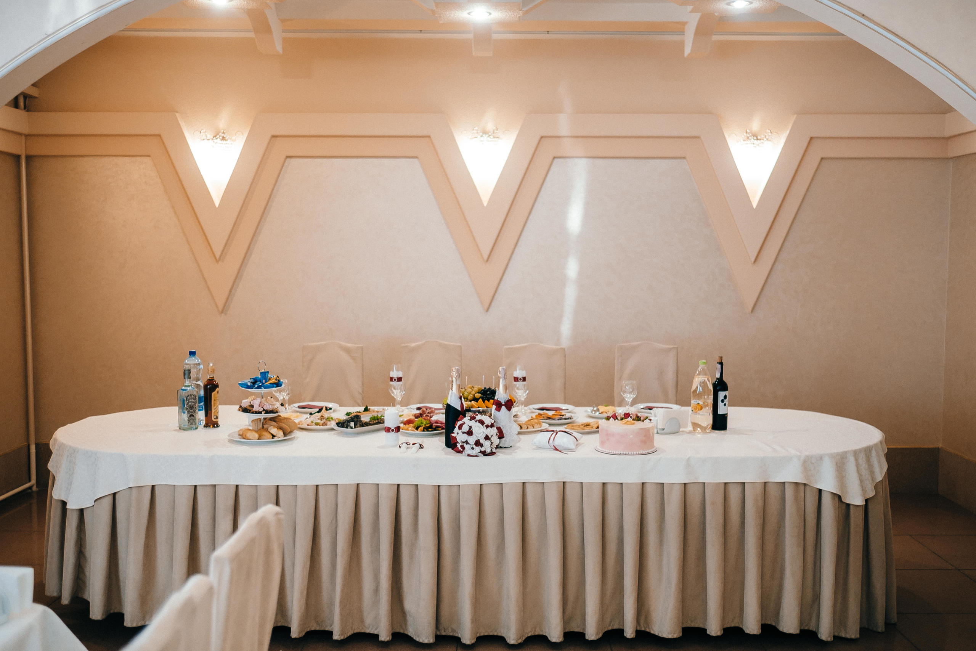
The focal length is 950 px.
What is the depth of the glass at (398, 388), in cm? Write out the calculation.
Edge pixels: (393, 365), (399, 407)
True span ≈ 21.4 cm
Span in pixels = sqrt((399 - 393)^2 + (407 - 365)^2) = 42 px
Distance = focal length * true span / span in pixels = 950 * 21.4 / 42 = 484.0 cm
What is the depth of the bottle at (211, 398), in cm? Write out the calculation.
Edge pixels: (211, 362), (211, 428)
True span ≈ 29.8 cm
Span in pixels = 428 - 362 = 66 px
Distance = focal length * true span / span in pixels = 950 * 29.8 / 66 = 428.9 cm
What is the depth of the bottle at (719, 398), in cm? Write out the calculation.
Edge pixels: (721, 356), (719, 430)
True span ≈ 33.1 cm
Span in pixels = sqrt((721 - 719)^2 + (430 - 356)^2) = 74 px
Distance = focal length * true span / span in pixels = 950 * 33.1 / 74 = 424.9 cm
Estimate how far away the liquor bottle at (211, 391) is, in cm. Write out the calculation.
Edge pixels: (211, 362), (211, 428)
True span ≈ 29.6 cm
Span in pixels = 428 - 362 = 66 px
Distance = focal length * true span / span in pixels = 950 * 29.6 / 66 = 426.1 cm
